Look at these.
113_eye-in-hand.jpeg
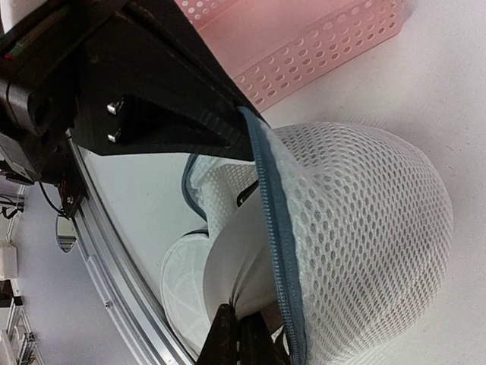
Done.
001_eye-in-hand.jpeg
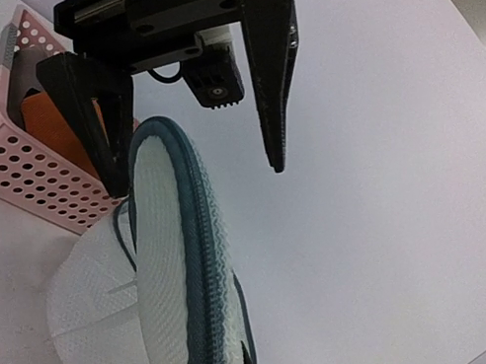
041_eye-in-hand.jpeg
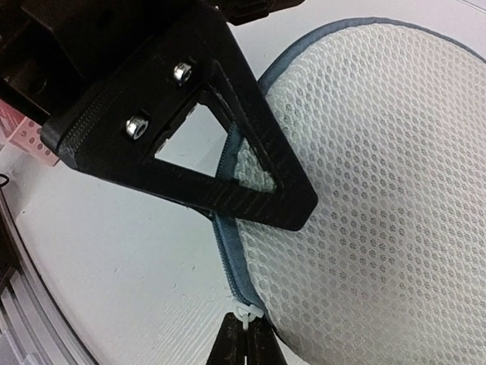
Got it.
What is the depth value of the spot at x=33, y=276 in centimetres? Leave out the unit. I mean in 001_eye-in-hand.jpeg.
24.8

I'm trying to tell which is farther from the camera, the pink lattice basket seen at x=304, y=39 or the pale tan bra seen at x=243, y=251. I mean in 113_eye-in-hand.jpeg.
pink lattice basket

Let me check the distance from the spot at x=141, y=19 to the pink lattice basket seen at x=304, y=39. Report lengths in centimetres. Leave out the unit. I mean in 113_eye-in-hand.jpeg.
15.6

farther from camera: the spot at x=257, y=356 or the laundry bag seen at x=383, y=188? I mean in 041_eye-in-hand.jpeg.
laundry bag seen at x=383, y=188

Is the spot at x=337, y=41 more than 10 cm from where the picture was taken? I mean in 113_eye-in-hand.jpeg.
yes

